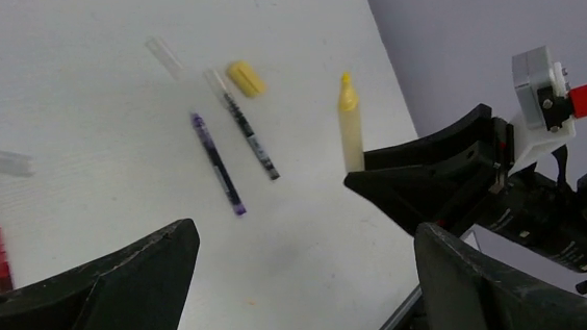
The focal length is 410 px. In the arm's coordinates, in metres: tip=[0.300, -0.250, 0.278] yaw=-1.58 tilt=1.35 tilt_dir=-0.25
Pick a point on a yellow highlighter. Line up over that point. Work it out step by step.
Yellow highlighter: at (349, 99)
Spot straight below the gripper: (75, 285)
Offset right in the image ≈ 0.097 m
Offset up in the image ≈ 0.125 m
Image right, in the arm's axes = (cos(yaw), sin(yaw)) = (cos(-1.58), sin(-1.58)) = (-0.009, -1.000)
Image up, in the arm's axes = (-sin(yaw), cos(yaw)) = (1.000, -0.009)
Move = offset right × image right + offset up × image up = 0.097 × (-0.009, -1.000) + 0.125 × (1.000, -0.009) = (0.124, -0.098) m
New position = tip + move = (0.300, -0.250) + (0.124, -0.098) = (0.424, -0.348) m
Length of the move = √(0.124² + (-0.098)²) = 0.158 m
Already lined up (within 0.02 m)? 0.158 ≥ 0.02, so no
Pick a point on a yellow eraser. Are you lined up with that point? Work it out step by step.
Yellow eraser: at (241, 75)
Spot straight below the gripper: (75, 285)
Offset right in the image ≈ 0.118 m
Offset up in the image ≈ 0.241 m
Image right, in the arm's axes = (cos(yaw), sin(yaw)) = (cos(-1.58), sin(-1.58)) = (-0.009, -1.000)
Image up, in the arm's axes = (-sin(yaw), cos(yaw)) = (1.000, -0.009)
Move = offset right × image right + offset up × image up = 0.118 × (-0.009, -1.000) + 0.241 × (1.000, -0.009) = (0.240, -0.120) m
New position = tip + move = (0.300, -0.250) + (0.240, -0.120) = (0.540, -0.370) m
Length of the move = √(0.240² + (-0.120)²) = 0.268 m
Lined up (within 0.02 m)? 0.268 ≥ 0.02, so no
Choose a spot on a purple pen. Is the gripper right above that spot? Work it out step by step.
Purple pen: at (198, 123)
Spot straight below the gripper: (75, 285)
Offset right in the image ≈ 0.078 m
Offset up in the image ≈ 0.169 m
Image right, in the arm's axes = (cos(yaw), sin(yaw)) = (cos(-1.58), sin(-1.58)) = (-0.009, -1.000)
Image up, in the arm's axes = (-sin(yaw), cos(yaw)) = (1.000, -0.009)
Move = offset right × image right + offset up × image up = 0.078 × (-0.009, -1.000) + 0.169 × (1.000, -0.009) = (0.168, -0.080) m
New position = tip + move = (0.300, -0.250) + (0.168, -0.080) = (0.468, -0.330) m
Length of the move = √(0.168² + (-0.080)²) = 0.186 m
Lined up (within 0.02 m)? 0.186 ≥ 0.02, so no
